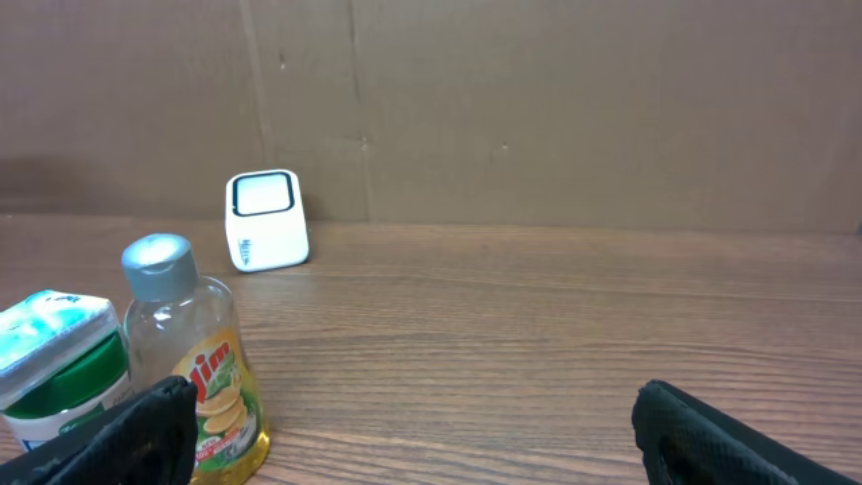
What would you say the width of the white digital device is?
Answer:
8.6 cm.
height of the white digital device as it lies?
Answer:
8.7 cm.
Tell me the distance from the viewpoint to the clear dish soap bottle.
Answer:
22.6 cm.
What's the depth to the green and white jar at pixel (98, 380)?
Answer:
26.6 cm.
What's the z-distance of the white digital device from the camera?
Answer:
51.3 cm.
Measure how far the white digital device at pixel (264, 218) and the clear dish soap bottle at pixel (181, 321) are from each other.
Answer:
30.2 cm.
